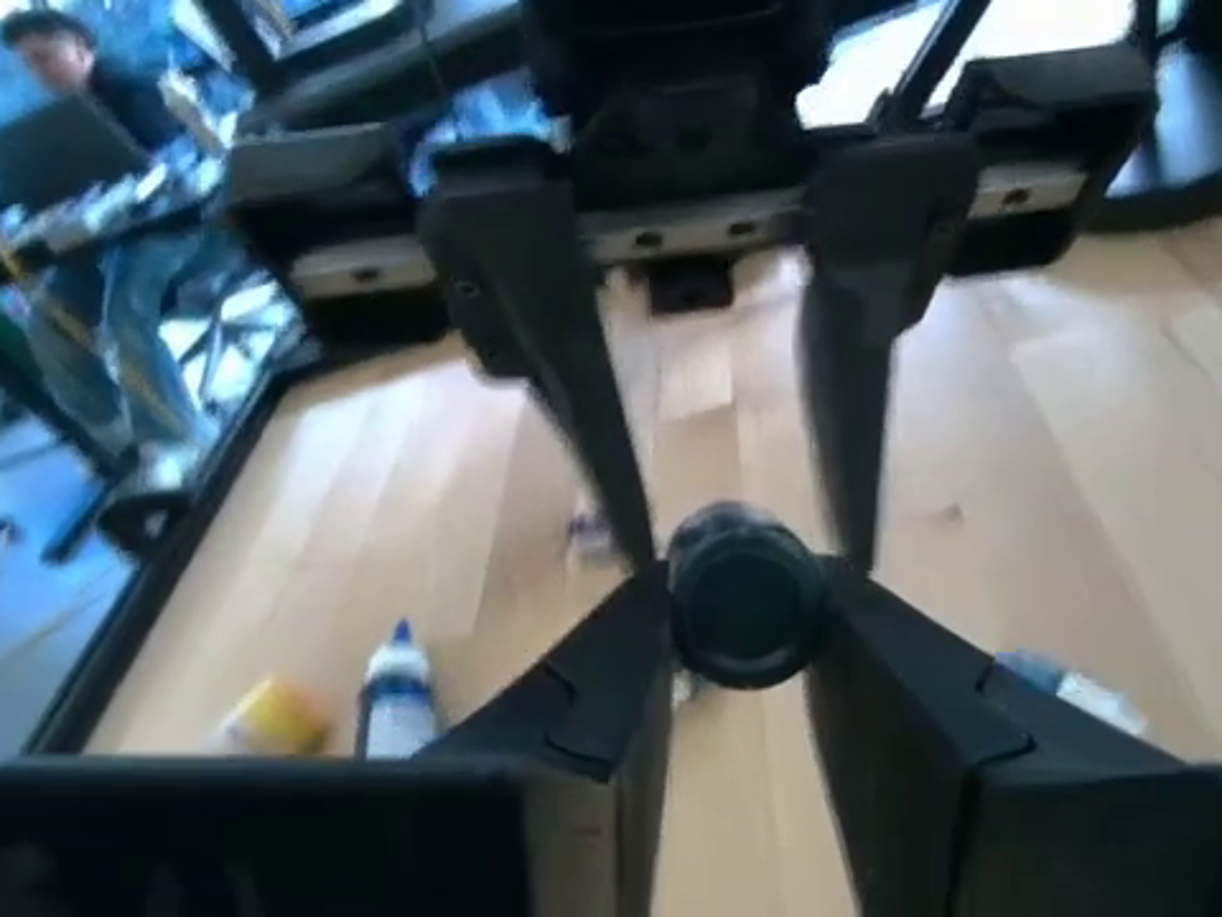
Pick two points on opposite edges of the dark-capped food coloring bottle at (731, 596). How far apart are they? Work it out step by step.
Real size ≈ 1.8 cm
Opposite edges: (673, 596), (823, 596)
Size in pixels = 823 - 673 = 150 px
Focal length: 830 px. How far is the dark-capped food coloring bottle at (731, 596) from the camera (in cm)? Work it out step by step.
Depth = focal length * real size / size in pixels = 830 * 1.8 / 150 = 10.0 cm
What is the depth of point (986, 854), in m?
0.062
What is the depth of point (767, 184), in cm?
17.6
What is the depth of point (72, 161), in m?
2.006
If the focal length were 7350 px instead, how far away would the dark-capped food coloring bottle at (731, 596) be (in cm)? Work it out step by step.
Depth = focal length * real size / size in pixels = 7350 * 1.8 / 150 = 88.2 cm
